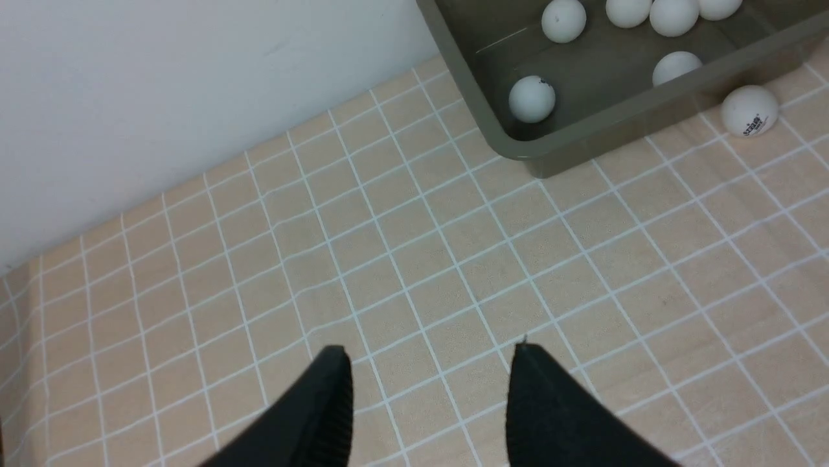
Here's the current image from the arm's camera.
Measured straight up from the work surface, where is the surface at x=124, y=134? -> ~7.7 cm
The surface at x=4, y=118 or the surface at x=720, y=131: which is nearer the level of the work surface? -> the surface at x=720, y=131
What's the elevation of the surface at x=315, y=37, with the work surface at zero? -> ~7.9 cm
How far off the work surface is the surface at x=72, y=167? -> ~7.1 cm
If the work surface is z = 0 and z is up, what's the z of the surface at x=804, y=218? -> ~0.0 cm
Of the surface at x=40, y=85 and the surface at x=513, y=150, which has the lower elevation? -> the surface at x=513, y=150
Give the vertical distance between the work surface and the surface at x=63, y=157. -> ~8.6 cm
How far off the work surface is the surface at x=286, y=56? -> ~7.4 cm
